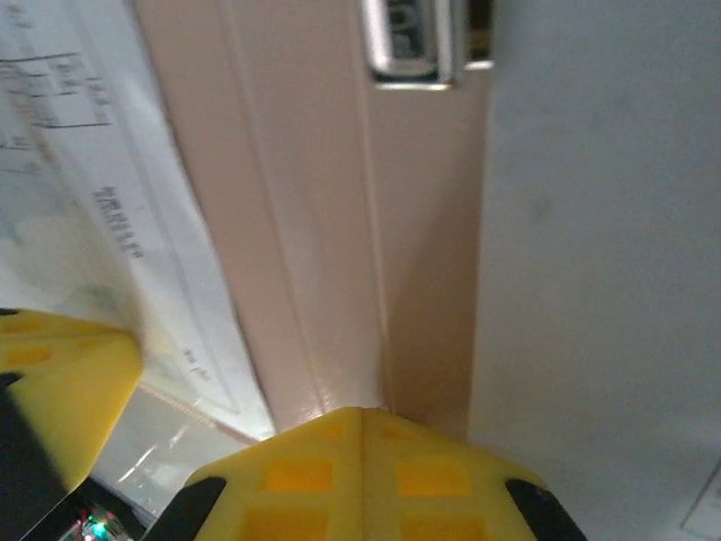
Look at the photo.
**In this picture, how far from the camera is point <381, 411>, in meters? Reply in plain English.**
That's 0.087 m.

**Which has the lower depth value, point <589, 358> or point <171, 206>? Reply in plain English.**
That's point <589, 358>.

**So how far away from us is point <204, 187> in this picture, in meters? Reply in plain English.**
Maybe 0.083 m.

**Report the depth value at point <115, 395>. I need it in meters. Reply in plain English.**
I'd estimate 0.126 m.

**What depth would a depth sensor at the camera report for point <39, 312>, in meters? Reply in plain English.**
That's 0.139 m.

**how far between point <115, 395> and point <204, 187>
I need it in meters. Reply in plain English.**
Around 0.078 m.

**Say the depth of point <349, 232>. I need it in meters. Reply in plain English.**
0.071 m from the camera.

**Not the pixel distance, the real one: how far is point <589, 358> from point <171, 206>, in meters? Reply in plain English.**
Looks like 0.080 m.

